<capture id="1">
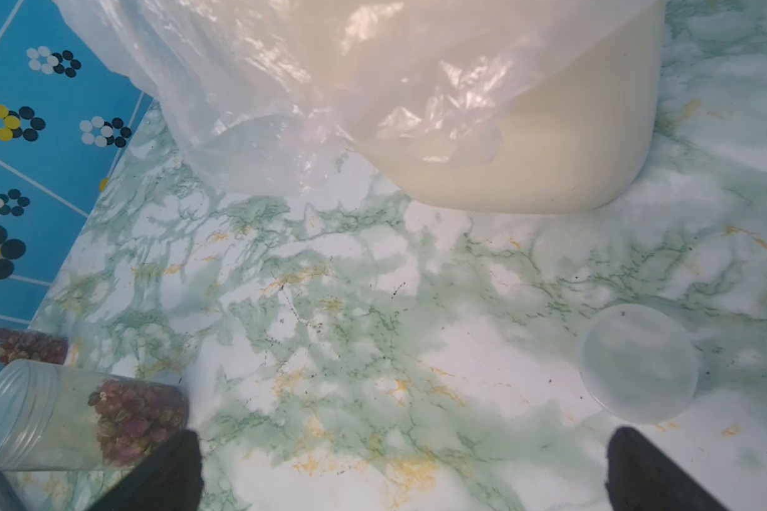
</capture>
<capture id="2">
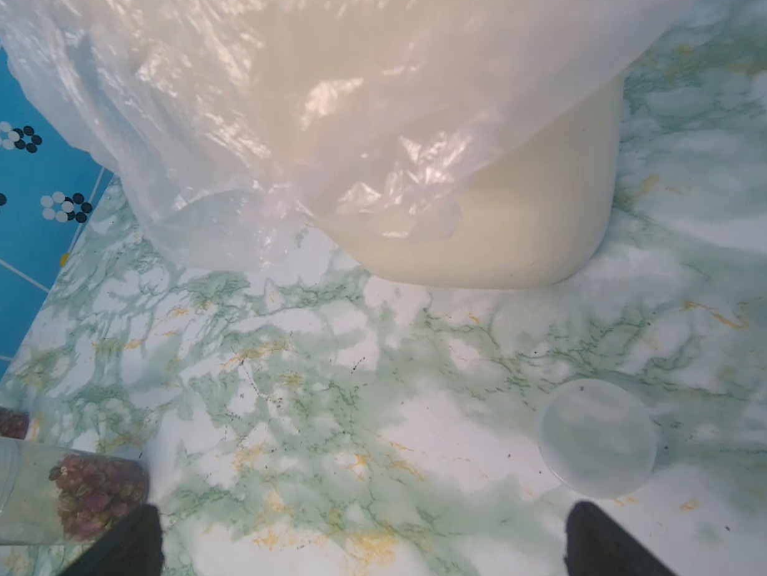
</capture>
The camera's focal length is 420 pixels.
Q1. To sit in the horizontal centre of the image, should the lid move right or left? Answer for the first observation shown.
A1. Left.

